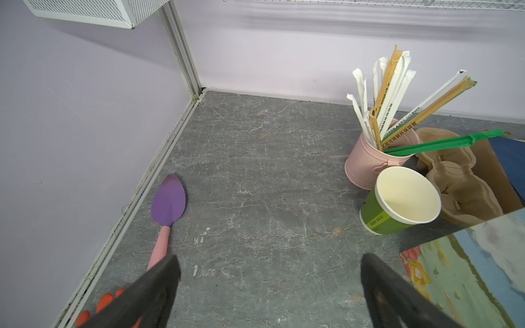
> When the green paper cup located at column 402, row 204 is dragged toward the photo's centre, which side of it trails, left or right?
Right
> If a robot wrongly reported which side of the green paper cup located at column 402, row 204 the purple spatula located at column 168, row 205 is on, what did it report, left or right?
Right
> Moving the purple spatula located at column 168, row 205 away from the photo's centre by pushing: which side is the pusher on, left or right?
Right
